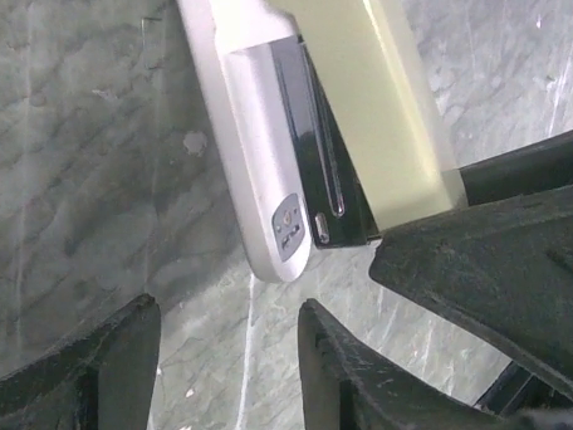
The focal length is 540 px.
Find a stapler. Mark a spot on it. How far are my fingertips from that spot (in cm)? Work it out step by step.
Where the fingertips would meet: at (226, 308), depth ~ 14.9 cm
Stapler: at (329, 131), depth ~ 12.6 cm
Ahead = object depth - fingertip depth = 12.6 - 14.9 = -2.3 cm
Right of the fingertips ~ 2.5 cm
Down from the fingertips ~ -4.4 cm
Total distance = sqrt(ahead**2 + right**2 + down**2) = sqrt((-2.3)**2 + 2.5**2 + (-4.4)**2) = 5.6 cm
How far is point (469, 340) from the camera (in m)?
0.309
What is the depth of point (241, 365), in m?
0.189
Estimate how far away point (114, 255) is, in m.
0.146
